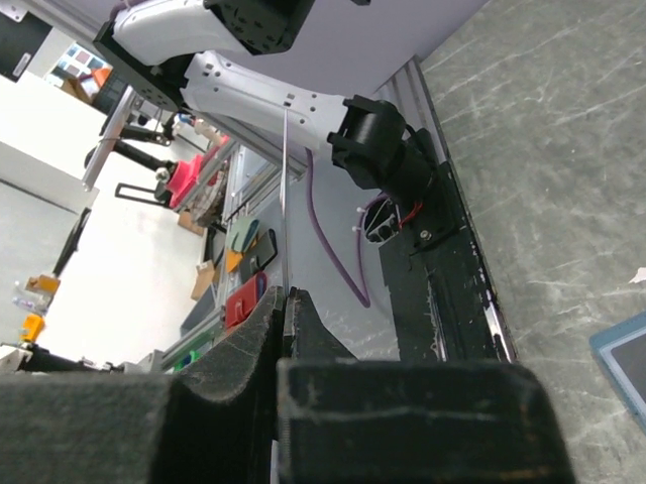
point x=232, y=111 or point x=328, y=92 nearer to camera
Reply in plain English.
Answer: Point x=232, y=111 is nearer.
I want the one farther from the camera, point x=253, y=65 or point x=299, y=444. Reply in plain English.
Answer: The farther one is point x=253, y=65.
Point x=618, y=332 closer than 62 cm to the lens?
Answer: Yes.
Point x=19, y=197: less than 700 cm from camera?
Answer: Yes.
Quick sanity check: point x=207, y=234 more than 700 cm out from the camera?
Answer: No.
